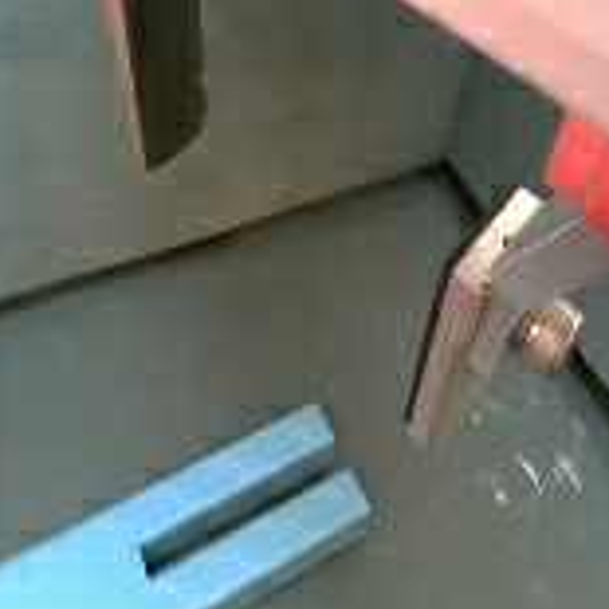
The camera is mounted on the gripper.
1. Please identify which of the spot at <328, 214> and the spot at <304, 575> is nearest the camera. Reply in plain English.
Closer: the spot at <304, 575>
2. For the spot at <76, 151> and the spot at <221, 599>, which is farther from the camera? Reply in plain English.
My answer is the spot at <76, 151>.
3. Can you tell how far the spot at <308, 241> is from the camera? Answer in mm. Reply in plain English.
It's roughly 300 millimeters from the lens.
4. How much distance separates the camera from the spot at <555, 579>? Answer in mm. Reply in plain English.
Estimated at 216 millimeters.
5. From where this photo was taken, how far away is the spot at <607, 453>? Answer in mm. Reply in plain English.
246 millimeters.
